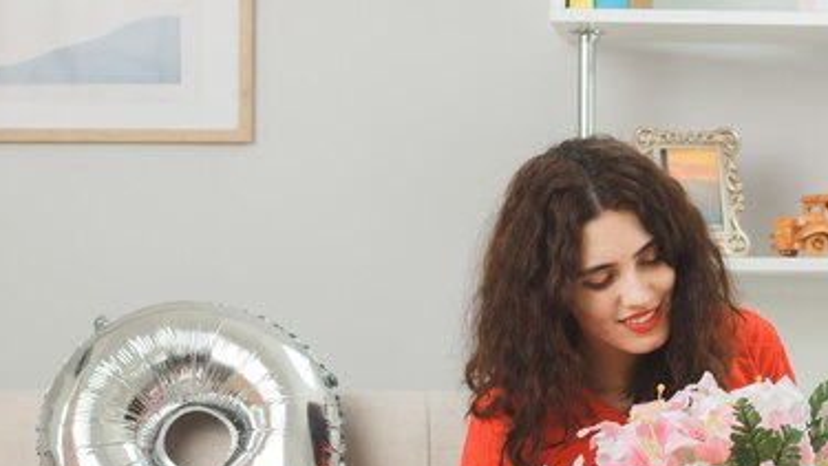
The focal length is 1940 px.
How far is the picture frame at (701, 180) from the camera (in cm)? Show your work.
Opposite edges: (645, 128), (747, 255)
Actual size: about 30.2 cm
Size in the image = sqrt((747 - 645)^2 + (255 - 128)^2) = 163 px
Depth = focal length * actual size / size in the image = 1940 * 30.2 / 163 = 359.4 cm
